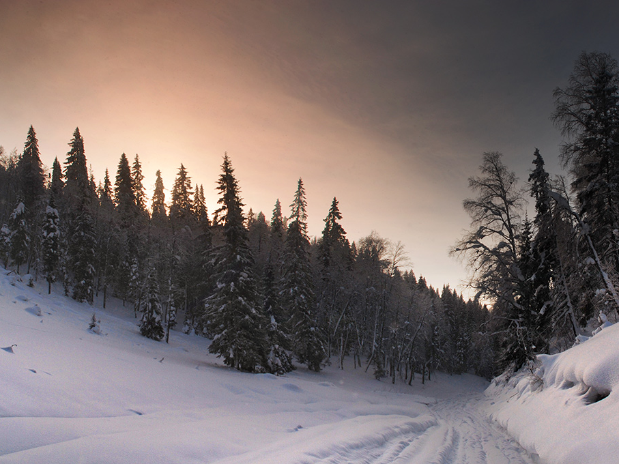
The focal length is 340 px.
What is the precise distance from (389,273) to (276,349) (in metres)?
14.5

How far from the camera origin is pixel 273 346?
999 inches

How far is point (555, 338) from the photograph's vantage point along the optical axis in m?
17.7

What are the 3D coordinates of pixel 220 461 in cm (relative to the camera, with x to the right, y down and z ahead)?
(-135, 367, 578)

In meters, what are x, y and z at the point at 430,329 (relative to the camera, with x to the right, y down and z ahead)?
(17.11, 13.59, 45.29)

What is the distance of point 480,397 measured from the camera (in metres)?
24.4

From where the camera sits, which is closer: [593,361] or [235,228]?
[593,361]

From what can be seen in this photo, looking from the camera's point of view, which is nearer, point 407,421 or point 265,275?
point 407,421

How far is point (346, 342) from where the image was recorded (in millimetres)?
38135

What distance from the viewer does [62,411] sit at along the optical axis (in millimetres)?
6827

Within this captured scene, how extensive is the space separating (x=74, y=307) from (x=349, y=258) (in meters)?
29.8

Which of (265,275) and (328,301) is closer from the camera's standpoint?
(265,275)

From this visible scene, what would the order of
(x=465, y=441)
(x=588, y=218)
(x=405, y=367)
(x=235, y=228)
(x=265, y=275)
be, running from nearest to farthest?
(x=465, y=441) < (x=588, y=218) < (x=235, y=228) < (x=265, y=275) < (x=405, y=367)

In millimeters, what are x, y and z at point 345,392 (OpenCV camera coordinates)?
(2303, 9420, 20038)

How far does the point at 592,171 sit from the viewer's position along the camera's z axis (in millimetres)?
14751

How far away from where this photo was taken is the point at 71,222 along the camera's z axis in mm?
43864

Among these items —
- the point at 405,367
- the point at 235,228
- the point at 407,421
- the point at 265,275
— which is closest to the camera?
the point at 407,421

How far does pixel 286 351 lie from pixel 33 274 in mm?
35308

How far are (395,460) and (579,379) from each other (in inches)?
195

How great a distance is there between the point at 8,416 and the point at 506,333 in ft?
71.7

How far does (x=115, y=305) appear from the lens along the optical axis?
1863 inches

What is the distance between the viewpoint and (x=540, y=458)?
22.4 ft

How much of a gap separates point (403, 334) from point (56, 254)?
3615 centimetres
